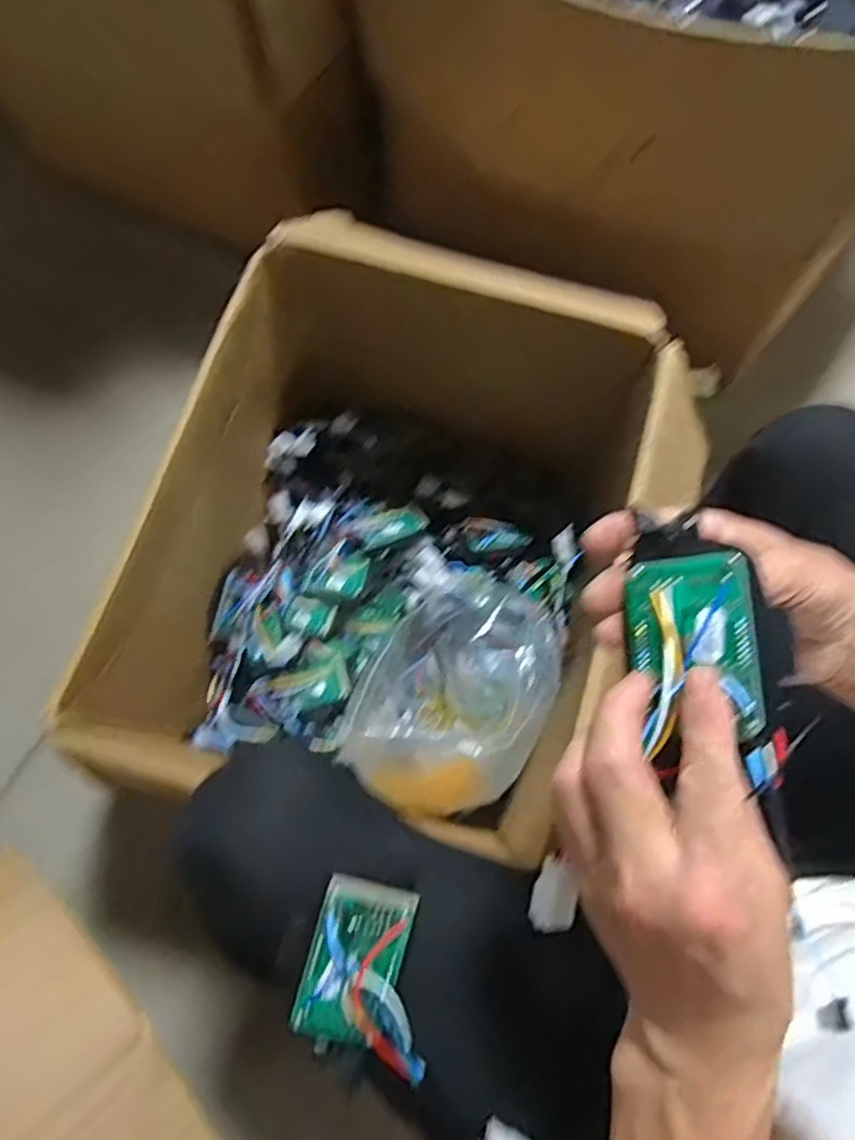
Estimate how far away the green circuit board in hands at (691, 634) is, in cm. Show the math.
Endpoints: (722, 549), (743, 745)
Actual size ≈ 8.3 cm
Size in the image = √((743 - 722)² + (745 - 549)²) = 197 px
Focal length ≈ 690 px
Distance from the camera = focal length · actual size / size in the image = 690 · 8.3 / 197 = 29.1 cm
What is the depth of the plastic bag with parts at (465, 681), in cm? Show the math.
Endpoints: (525, 595), (395, 811)
Actual size ≈ 27.8 cm
Size in the image = √((525 - 395)² + (811 - 595)²) = 252 px
Distance from the camera = focal length · actual size / size in the image = 690 · 27.8 / 252 = 76.1 cm
